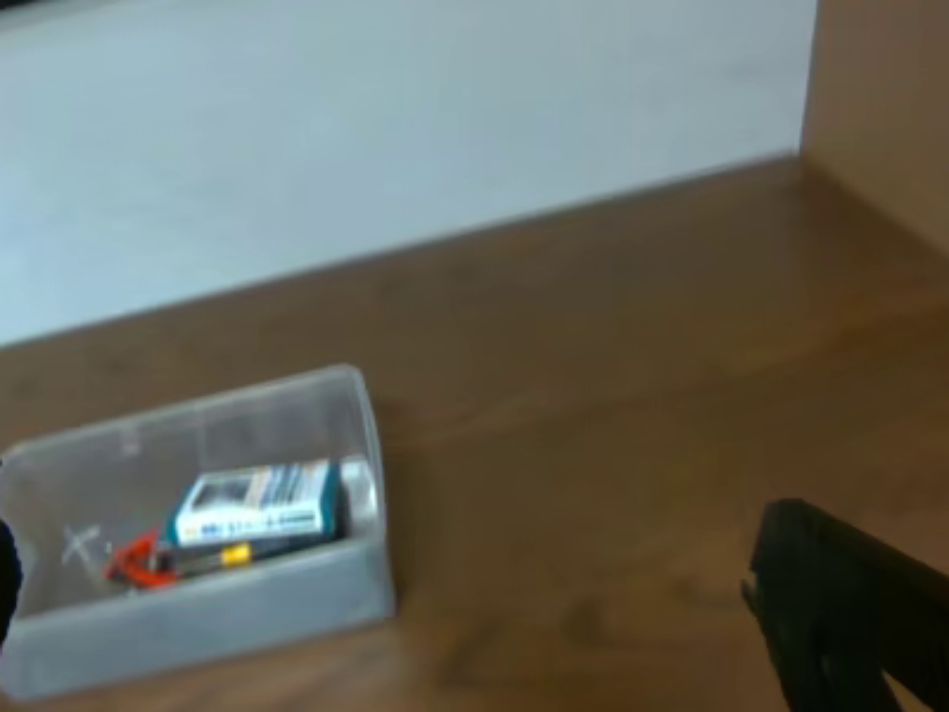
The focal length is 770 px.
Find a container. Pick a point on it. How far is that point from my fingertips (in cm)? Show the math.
Where the fingertips would meet: at (375, 564), depth ~ 9.5 cm
Container: at (86, 487), depth ~ 65.0 cm
Ahead = object depth - fingertip depth = 65.0 - 9.5 = 55.5 cm
Right of the fingertips ~ -24.6 cm
Down from the fingertips ~ 14.0 cm
Straight-line distance = sqrt(ahead**2 + right**2 + down**2) = sqrt(55.5**2 + (-24.6)**2 + 14.0**2) = 62.3 cm
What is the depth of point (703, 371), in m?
0.688
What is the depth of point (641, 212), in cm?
92.3
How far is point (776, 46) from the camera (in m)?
0.885
